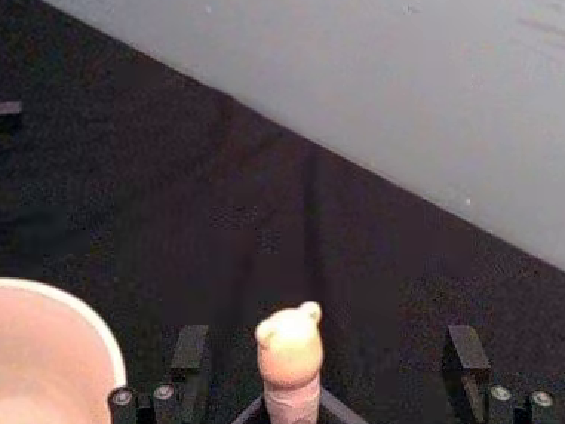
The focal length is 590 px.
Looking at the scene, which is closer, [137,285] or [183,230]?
[137,285]

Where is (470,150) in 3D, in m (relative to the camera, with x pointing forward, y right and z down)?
(0.430, 0.141, -0.046)

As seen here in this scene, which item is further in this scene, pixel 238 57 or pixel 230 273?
pixel 238 57

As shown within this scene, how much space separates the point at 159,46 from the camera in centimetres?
60.8

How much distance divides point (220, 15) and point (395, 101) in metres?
0.192

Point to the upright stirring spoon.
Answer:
(291,363)

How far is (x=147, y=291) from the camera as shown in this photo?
373mm

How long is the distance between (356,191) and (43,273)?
233mm

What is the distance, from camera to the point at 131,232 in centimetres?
41.1

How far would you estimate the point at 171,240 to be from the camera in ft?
1.338

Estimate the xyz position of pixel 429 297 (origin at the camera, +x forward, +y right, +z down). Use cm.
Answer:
(38.5, 9.6, 5.5)

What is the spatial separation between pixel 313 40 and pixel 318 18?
2.0 cm

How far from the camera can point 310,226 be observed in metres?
0.430

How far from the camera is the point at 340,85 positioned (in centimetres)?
48.0

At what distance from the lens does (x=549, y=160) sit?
0.395 meters

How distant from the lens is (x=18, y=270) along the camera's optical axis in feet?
1.237

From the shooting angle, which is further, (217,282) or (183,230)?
(183,230)

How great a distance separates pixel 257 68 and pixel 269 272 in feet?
0.726
